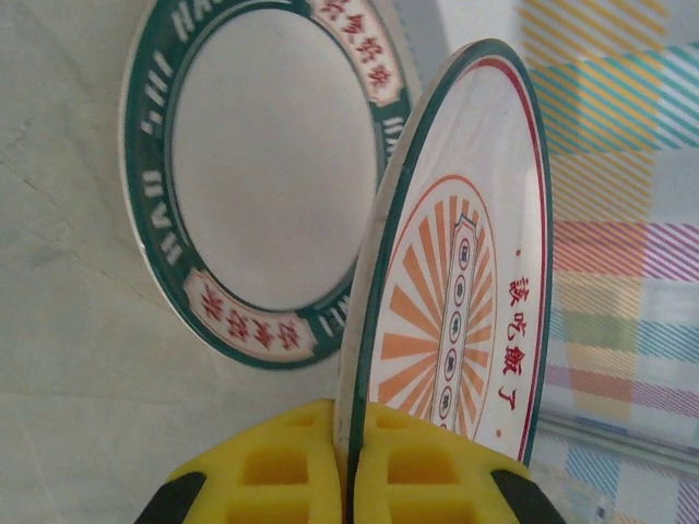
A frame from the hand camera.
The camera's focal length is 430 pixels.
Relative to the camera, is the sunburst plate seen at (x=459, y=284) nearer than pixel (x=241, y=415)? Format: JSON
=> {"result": true}
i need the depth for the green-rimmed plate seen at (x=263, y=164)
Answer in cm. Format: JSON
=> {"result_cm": 21}
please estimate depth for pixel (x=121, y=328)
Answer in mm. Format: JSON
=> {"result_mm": 174}
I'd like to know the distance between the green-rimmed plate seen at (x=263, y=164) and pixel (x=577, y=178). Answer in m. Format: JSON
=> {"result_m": 0.32}
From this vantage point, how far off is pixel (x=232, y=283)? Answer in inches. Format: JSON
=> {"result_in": 8}
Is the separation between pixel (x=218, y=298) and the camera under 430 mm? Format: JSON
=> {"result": true}
